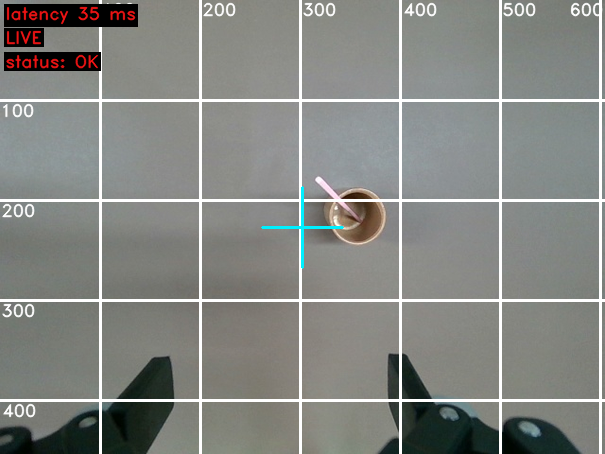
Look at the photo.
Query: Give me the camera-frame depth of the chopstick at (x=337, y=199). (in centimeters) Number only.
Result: 53.0
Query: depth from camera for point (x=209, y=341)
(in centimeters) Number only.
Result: 68.2
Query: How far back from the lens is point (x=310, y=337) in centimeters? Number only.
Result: 68.0
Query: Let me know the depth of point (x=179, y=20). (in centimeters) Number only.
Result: 61.1
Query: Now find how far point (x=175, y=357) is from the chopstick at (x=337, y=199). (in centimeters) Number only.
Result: 43.8
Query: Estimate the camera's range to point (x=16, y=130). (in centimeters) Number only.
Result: 63.6
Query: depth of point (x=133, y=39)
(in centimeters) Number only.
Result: 61.5
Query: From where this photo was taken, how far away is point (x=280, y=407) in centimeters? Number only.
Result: 69.8
